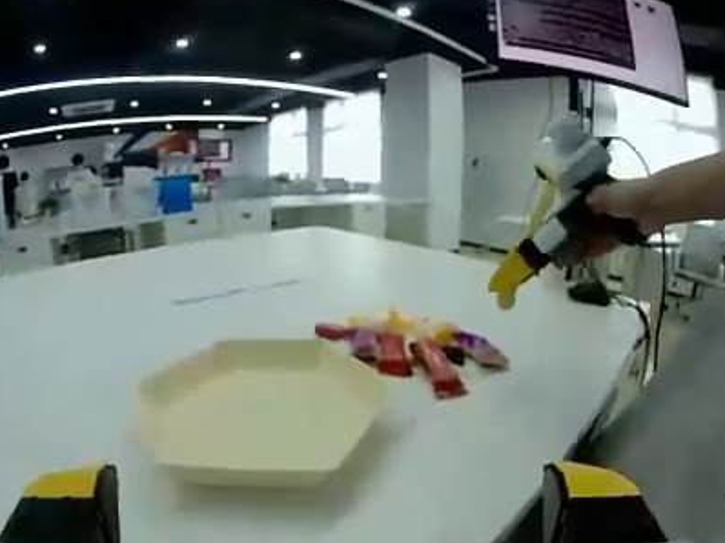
camera proximity the point at 175,296 vs the point at 414,542 ... the point at 414,542
nearer of the point at 239,93 and the point at 512,540 ... the point at 512,540
the point at 438,290 range from camera ... 698 millimeters
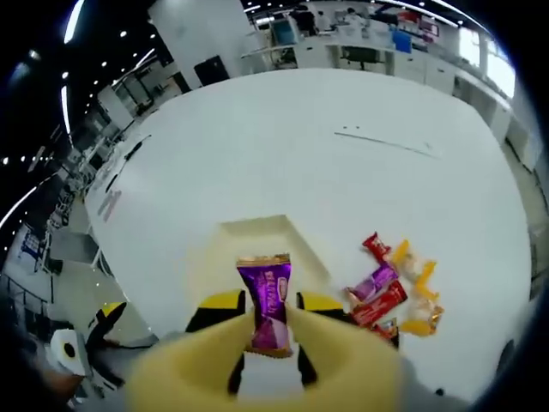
camera proximity the point at 256,289 vs the point at 386,100 ... the point at 256,289
nearer of the point at 349,294 and the point at 346,184 ... the point at 349,294
the point at 380,254 range from camera ... 216 millimeters
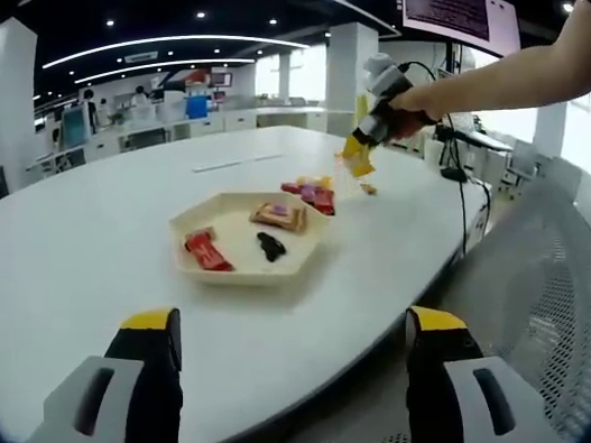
camera proximity the point at 315,17 vs the point at 264,71 ... the point at 315,17
nearer of the point at 360,25 and the point at 307,49 ... the point at 360,25
the point at 134,120 range from camera ... 1770 millimeters
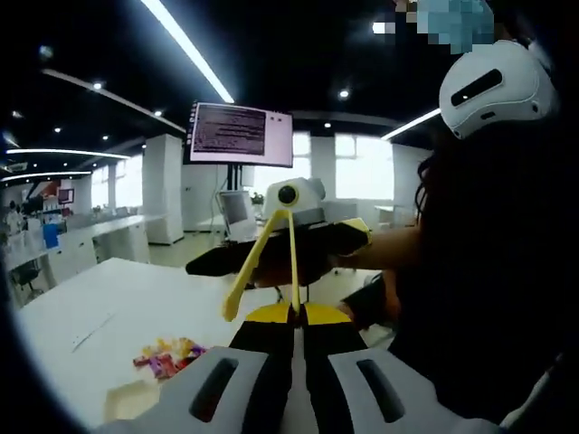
camera proximity the point at 184,359 vs the point at 174,238 ... the point at 184,359
nearer of the point at 426,107 and the point at 229,341 ... the point at 229,341
the point at 349,278 range from camera ... 2417 millimeters
